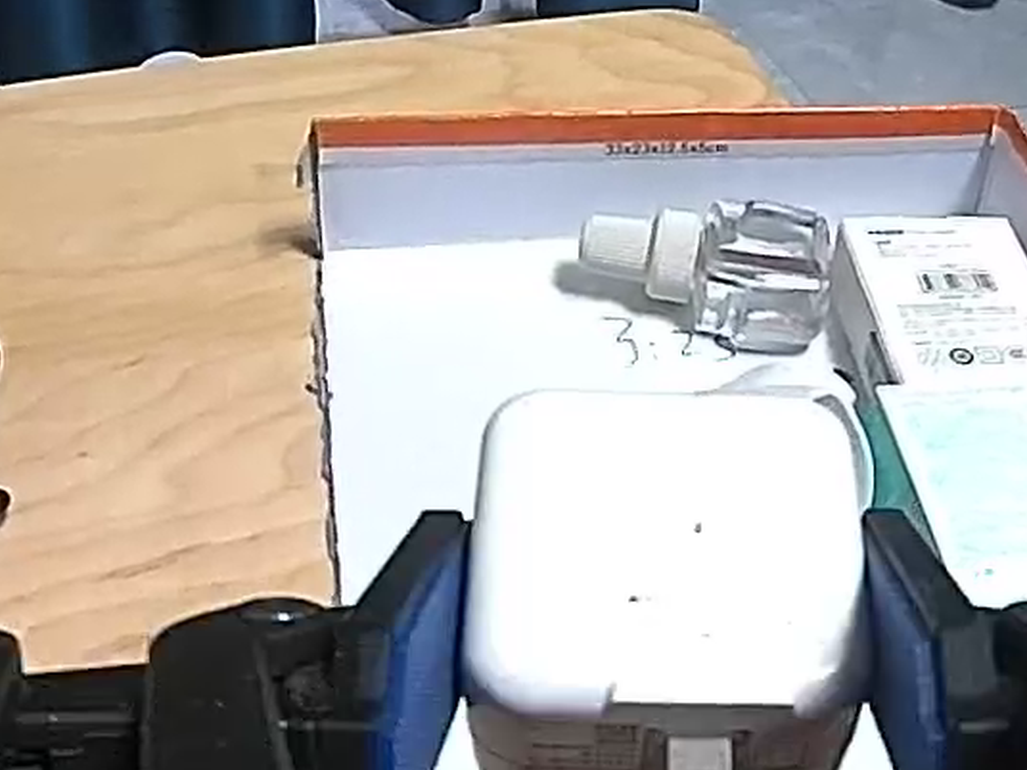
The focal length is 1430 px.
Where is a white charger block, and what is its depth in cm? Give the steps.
Location: (665, 556)
Edges: (468, 603), (861, 603)
Apparent size = 861 - 468 = 393 px
Physical size ~ 3.8 cm
Depth = focal length * physical size / apparent size = 1430 * 3.8 / 393 = 13.8 cm
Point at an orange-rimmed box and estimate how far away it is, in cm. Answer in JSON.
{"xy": [453, 288], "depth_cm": 44.9}
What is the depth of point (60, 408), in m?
0.390
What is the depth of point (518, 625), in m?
0.133
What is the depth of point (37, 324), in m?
0.415
